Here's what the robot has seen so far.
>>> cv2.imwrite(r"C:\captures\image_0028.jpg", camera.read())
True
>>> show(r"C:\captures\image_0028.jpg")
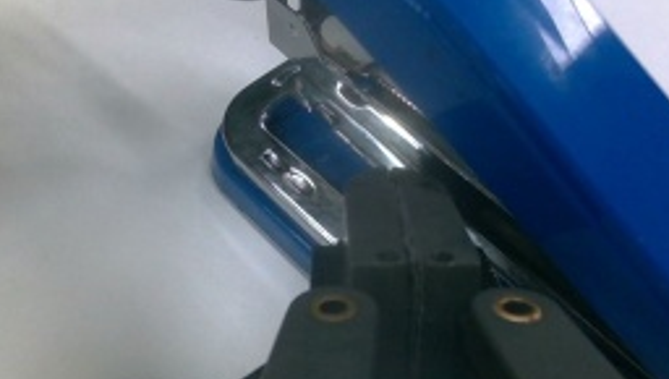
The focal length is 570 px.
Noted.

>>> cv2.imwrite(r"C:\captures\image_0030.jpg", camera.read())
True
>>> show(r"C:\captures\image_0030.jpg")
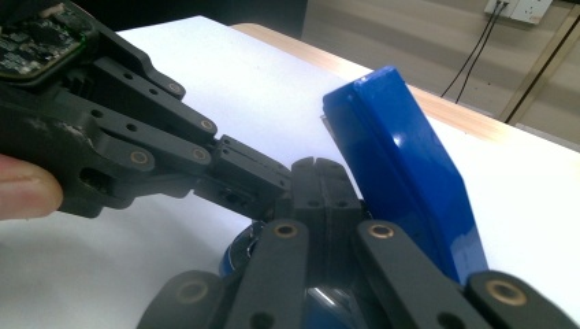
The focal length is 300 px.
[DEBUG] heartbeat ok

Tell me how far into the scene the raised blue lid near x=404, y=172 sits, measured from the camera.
approximately 2.8 inches
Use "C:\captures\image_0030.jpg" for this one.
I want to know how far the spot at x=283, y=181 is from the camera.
approximately 5.0 inches
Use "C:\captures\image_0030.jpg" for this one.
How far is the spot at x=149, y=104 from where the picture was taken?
approximately 4.4 inches
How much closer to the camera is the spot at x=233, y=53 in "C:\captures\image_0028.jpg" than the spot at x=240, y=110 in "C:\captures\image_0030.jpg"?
3.9 inches
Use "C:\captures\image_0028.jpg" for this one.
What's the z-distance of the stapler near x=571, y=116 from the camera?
approximately 2.7 inches
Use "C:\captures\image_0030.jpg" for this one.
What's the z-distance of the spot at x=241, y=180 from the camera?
approximately 4.6 inches
